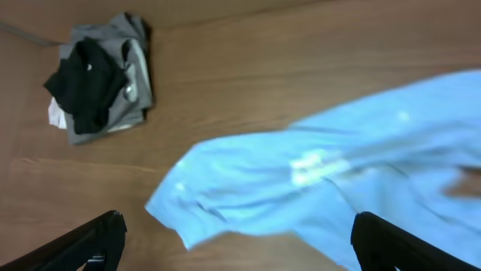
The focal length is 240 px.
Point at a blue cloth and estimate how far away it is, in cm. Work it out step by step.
Location: (371, 157)
Endpoints: (166, 176), (459, 169)
Size in the image = sqrt((459 - 166)^2 + (176 - 169)^2) = 293 px
Physical size: about 54.1 cm
Distance = focal length * physical size / size in the image = 240 * 54.1 / 293 = 44.3 cm
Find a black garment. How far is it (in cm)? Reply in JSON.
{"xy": [87, 81], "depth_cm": 56.9}
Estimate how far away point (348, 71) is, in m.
0.471
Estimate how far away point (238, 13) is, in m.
0.576
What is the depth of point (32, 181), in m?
0.700
